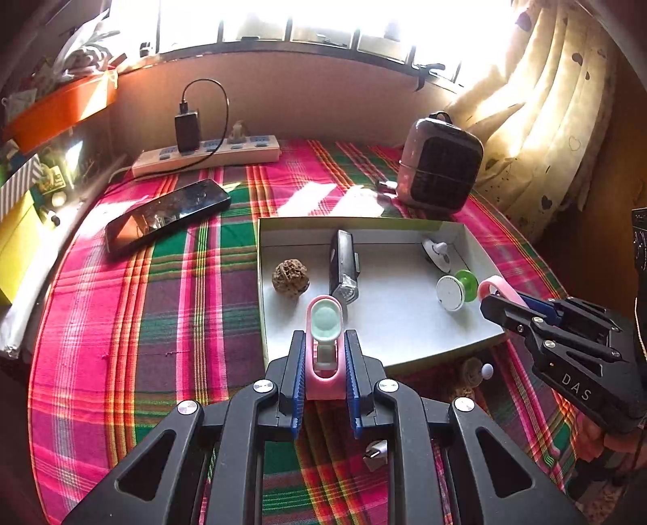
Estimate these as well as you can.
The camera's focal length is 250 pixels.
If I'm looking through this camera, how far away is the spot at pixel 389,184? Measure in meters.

Close to 0.355 m.

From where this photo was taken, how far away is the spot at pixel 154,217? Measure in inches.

Maybe 9.0 in.

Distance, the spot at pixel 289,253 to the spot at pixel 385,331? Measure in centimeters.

Estimated: 11.1 cm.

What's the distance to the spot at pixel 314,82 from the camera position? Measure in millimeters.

Roughly 393 mm.

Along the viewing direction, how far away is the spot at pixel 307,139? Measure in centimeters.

47.5 cm.

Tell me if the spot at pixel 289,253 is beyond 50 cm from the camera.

No.

